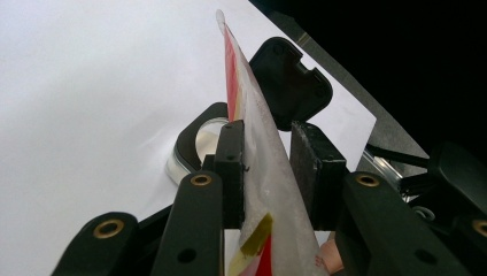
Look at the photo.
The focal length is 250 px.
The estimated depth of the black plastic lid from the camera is 21.0 centimeters.
